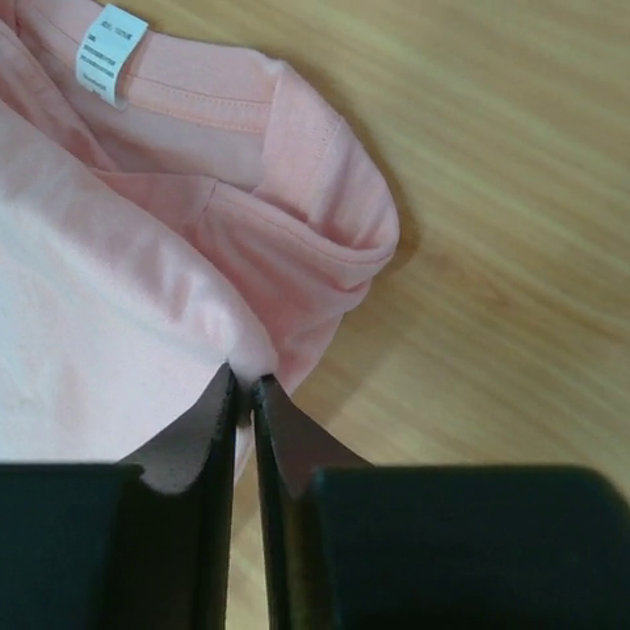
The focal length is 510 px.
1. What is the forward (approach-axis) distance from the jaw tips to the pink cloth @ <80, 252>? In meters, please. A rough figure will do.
The pink cloth @ <80, 252> lies ahead of the gripper tips, along the gripper axis, by 0.05 m.
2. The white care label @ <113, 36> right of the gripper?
no
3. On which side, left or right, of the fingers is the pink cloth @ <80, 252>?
To reach the pink cloth @ <80, 252>, the hand has to go left.
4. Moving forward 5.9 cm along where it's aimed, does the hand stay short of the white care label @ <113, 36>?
yes
